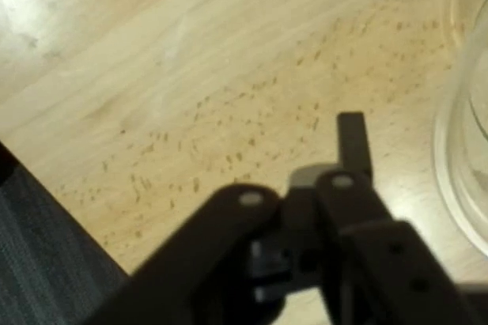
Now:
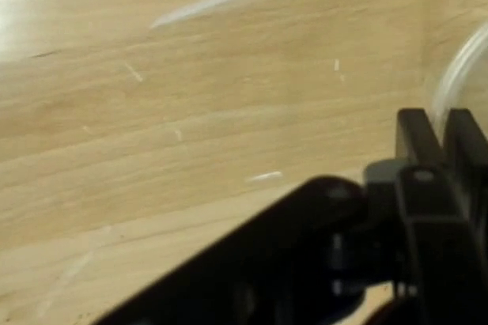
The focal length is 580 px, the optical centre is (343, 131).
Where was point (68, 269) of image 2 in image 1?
[166, 49]
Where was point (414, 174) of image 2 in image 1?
on the gripper
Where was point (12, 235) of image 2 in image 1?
[89, 24]
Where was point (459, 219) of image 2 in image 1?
on the gripper
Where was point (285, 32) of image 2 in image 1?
out of view
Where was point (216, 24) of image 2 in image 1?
out of view
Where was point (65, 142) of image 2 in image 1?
out of view
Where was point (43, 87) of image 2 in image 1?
out of view
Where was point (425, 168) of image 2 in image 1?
on the gripper
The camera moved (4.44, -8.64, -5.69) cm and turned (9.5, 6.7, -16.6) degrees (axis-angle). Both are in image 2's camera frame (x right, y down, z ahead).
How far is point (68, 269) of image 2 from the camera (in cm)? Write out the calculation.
In image 1: (166, 49)
Lens distortion: small
Corrected for the turn = (166, 49) rotated by (-9.5, -6.7, 16.6) degrees = (112, 85)
Disparity in y = 85 - 269 = -184 px
Pixels from centre = 85 - 131 = -46 px
Depth = (focal length × move down - pixels from centre × move ahead) / disparity = (580 × (-8.64) - (-46) × (-5.69)) / (-184) = (-5011.2 - 261.74) / (-184) = -5272.94 / (-184) = 28.7 cm
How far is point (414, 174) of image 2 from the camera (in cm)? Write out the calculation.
In image 1: it moves with the camera, so can't triangulate
Depth ≈ 12.5 cm
